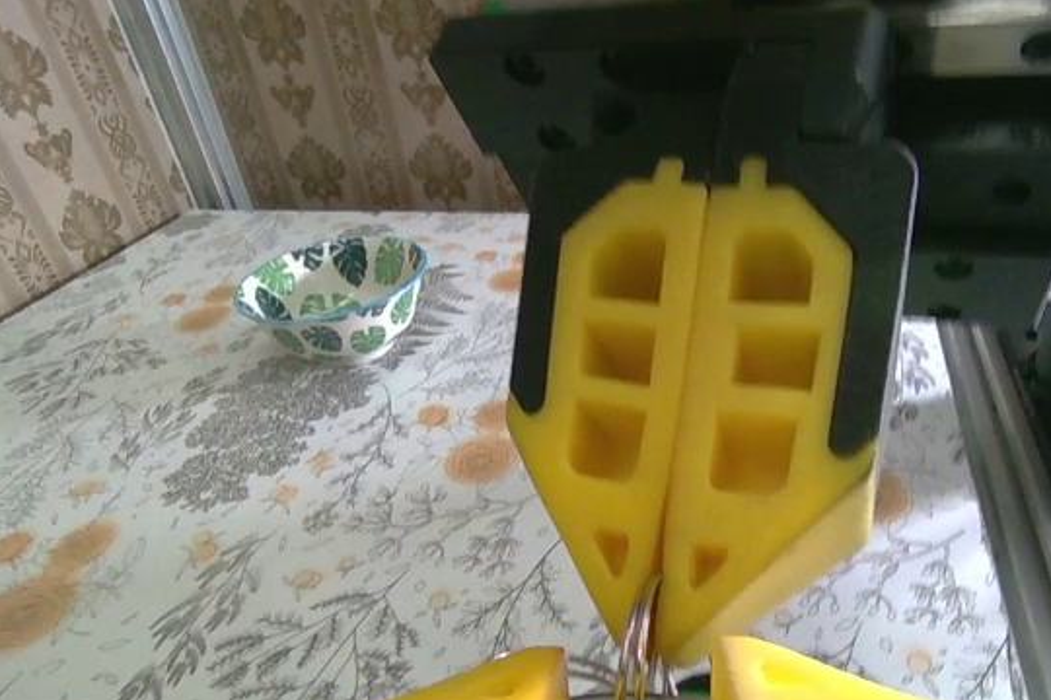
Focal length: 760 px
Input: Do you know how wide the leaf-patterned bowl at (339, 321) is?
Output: 11.5 centimeters
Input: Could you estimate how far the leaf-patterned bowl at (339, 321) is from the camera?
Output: 45.2 centimeters
